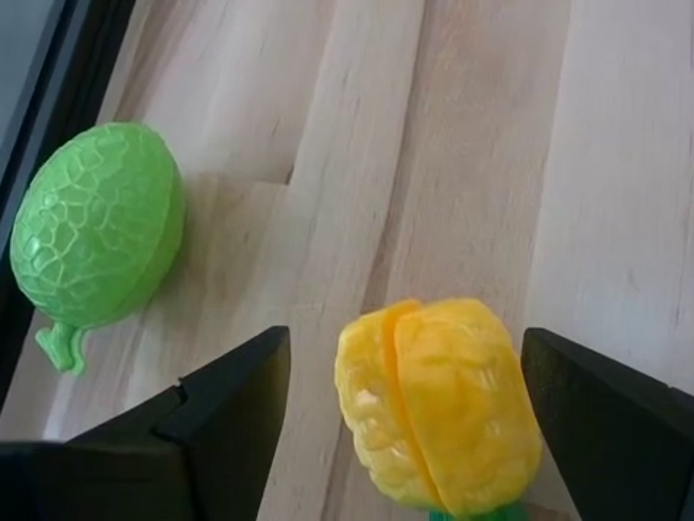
> More than 10 in between the camera and the spot at (x=592, y=252)?
no
> camera to the spot at (x=103, y=31) distance pls
Answer in a sentence.
I'd estimate 8.1 in.
> Determine whether the spot at (x=187, y=129) or the spot at (x=500, y=271) is closer to the camera. Answer in a sentence.
I'd say the spot at (x=500, y=271).
